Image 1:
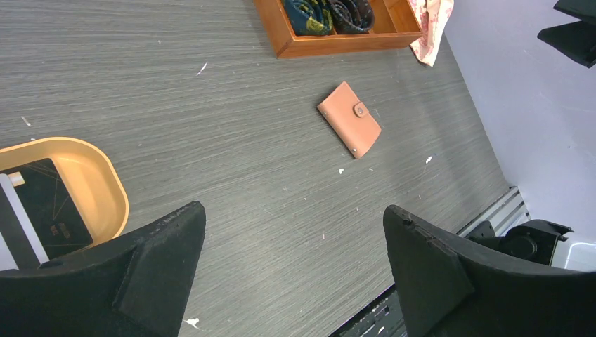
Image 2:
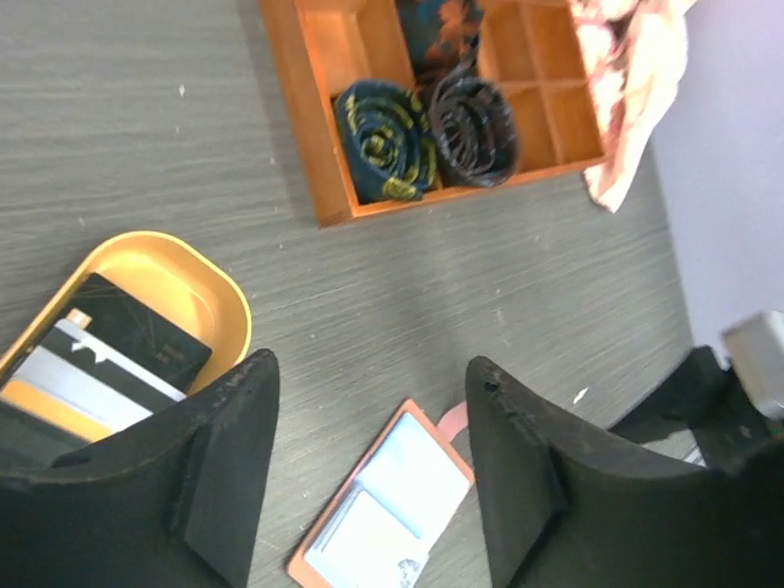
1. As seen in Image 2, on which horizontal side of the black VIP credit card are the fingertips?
right
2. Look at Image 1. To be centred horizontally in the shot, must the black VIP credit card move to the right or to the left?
right
